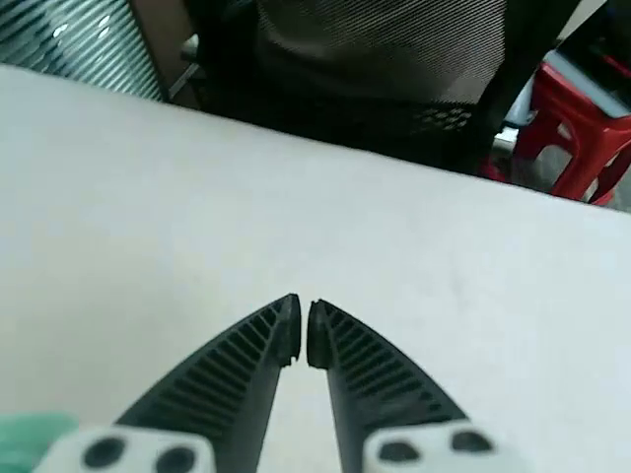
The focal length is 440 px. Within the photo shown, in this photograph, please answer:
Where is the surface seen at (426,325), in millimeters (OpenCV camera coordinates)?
(66, 58, 289)

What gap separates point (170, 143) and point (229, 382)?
0.296 metres

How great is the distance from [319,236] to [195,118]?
5.94 inches

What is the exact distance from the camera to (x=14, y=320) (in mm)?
264

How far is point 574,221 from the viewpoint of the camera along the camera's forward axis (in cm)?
35.3

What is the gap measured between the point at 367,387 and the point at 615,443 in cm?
24.8

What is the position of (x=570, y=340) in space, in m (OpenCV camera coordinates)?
(0.162, 0.069, 0.295)

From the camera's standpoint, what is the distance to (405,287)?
303 millimetres

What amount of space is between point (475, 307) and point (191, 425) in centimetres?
25.1

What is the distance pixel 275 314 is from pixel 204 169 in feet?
0.794

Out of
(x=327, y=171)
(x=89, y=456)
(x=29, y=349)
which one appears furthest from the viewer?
(x=327, y=171)

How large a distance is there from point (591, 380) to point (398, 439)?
262 millimetres

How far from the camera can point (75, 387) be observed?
247mm

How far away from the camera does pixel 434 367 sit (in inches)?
10.80

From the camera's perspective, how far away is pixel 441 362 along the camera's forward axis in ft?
0.907

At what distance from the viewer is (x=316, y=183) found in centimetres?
34.5

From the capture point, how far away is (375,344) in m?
0.113

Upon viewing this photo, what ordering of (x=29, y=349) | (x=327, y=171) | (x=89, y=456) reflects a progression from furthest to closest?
(x=327, y=171) > (x=29, y=349) > (x=89, y=456)

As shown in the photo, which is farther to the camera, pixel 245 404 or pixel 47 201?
pixel 47 201

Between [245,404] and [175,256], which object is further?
[175,256]

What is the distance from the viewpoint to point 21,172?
1.062ft

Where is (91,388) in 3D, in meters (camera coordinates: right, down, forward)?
(-0.129, 0.084, 0.247)

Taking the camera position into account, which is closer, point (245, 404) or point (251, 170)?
point (245, 404)
